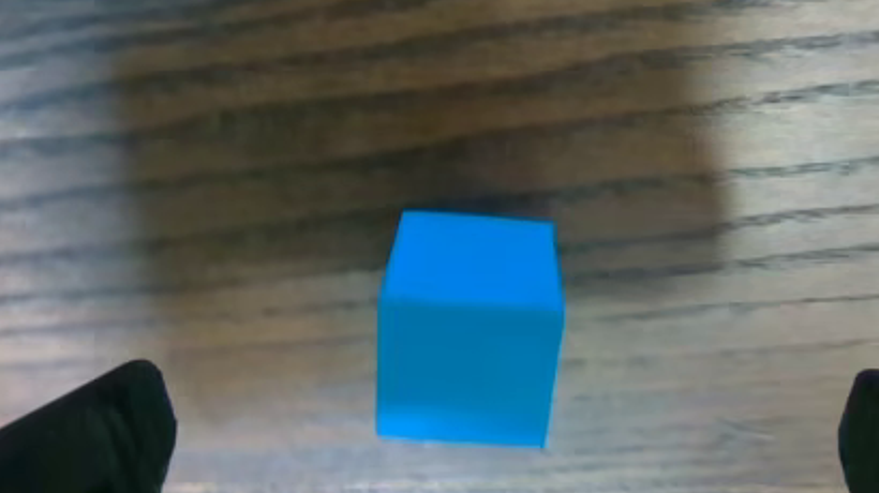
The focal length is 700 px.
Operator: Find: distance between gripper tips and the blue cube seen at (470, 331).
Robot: About 13 millimeters
